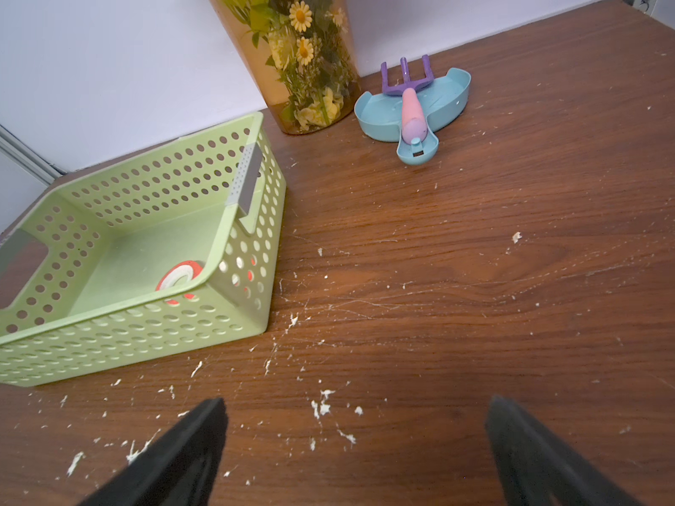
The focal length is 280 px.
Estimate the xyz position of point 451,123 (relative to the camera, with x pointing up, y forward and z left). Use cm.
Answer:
(14.4, 33.7, -13.6)

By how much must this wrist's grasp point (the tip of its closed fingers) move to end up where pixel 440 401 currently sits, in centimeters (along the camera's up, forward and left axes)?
(-3.4, 7.7, -6.1)

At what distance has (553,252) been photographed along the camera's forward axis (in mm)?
205

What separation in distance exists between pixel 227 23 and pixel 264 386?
0.37 metres

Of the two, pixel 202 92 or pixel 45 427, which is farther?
pixel 202 92

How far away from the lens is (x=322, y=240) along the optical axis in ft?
0.94

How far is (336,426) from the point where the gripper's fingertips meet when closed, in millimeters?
103

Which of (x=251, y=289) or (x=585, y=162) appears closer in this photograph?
(x=251, y=289)

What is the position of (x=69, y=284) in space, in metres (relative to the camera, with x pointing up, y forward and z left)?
(-0.037, 0.352, 0.329)

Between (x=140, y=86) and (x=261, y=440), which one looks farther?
(x=140, y=86)

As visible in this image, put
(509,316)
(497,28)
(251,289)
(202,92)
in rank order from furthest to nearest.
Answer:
(202,92), (497,28), (251,289), (509,316)

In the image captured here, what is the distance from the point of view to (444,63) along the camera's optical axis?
1.440 feet

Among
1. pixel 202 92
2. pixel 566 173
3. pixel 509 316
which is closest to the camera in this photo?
pixel 509 316

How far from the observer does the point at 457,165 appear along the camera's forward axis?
0.29 m

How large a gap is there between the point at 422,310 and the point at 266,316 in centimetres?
12.6

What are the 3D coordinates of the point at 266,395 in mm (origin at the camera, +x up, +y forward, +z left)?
(-99, 210, 52)

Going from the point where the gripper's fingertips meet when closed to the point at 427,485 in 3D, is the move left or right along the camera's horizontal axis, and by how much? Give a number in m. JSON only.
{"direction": "right", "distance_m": 0.046}

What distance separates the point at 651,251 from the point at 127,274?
0.50 meters

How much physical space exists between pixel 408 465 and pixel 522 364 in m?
0.09

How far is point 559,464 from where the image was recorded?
2.36 inches

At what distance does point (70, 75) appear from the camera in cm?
52.8

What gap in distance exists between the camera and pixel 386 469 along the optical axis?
161 mm

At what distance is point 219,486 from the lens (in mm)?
183

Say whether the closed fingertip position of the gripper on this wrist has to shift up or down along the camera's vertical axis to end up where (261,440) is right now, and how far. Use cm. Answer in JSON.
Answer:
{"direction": "down", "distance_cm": 6.7}

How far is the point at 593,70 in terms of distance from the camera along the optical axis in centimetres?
31.7

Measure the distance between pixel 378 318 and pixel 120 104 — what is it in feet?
2.14

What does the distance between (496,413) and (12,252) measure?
46.4cm
